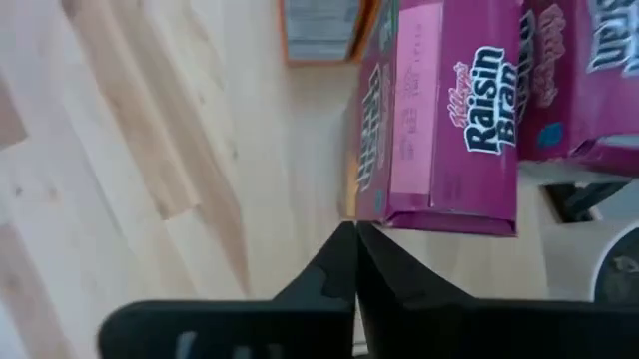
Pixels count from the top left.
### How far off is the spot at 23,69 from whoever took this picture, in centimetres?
The depth is 34.8 cm.

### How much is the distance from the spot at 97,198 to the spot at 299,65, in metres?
0.278 m

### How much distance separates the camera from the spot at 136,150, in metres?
It's 0.348 m away.

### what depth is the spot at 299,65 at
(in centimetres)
Depth: 20.9 cm.

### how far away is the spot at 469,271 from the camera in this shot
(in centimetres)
Depth: 20.2 cm.

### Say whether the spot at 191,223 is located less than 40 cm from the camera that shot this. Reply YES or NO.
YES

